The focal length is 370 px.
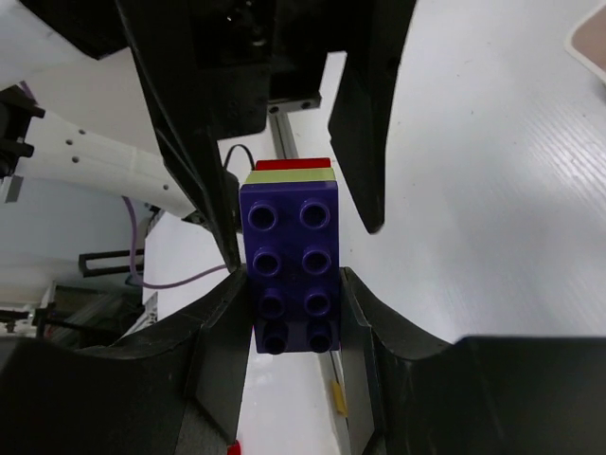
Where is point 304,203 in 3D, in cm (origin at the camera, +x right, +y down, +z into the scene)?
(-0.2, -0.7, 11.7)

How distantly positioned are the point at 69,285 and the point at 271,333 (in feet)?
9.964

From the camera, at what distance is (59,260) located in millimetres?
2440

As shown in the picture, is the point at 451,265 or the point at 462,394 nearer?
the point at 462,394

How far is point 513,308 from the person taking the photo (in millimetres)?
313

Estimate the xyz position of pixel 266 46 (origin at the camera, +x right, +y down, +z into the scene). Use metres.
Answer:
(-0.020, -0.079, 0.164)

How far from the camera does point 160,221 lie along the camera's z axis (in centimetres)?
104.0

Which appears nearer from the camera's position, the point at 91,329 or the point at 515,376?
the point at 515,376

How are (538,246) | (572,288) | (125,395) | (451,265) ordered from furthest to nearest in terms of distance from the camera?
(451,265), (538,246), (572,288), (125,395)

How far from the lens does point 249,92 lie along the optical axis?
183 millimetres

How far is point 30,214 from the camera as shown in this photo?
2257 mm

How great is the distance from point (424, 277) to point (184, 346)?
13.55 inches

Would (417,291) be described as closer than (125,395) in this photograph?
No

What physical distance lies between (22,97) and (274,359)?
0.429 meters

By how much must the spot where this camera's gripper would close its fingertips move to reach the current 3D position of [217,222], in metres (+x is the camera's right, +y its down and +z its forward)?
(-0.035, -0.020, 0.013)

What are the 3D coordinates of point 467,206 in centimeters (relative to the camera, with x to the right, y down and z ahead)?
(15.4, -1.8, 36.7)

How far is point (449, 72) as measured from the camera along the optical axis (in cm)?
42.2

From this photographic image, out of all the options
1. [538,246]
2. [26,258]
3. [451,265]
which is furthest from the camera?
[26,258]

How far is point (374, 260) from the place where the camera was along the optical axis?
43.9 cm

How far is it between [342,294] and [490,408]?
9.1 cm

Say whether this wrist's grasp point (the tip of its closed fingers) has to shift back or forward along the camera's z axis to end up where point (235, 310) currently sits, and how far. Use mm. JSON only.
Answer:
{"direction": "back", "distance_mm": 41}

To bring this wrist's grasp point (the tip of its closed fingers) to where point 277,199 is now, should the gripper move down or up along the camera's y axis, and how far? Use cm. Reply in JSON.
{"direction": "up", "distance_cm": 2.7}

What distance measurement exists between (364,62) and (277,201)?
89 mm

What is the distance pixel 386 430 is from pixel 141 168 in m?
0.460

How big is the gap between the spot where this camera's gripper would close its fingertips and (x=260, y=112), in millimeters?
96

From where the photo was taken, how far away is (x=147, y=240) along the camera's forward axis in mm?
1093

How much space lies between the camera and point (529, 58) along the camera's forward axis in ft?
1.164
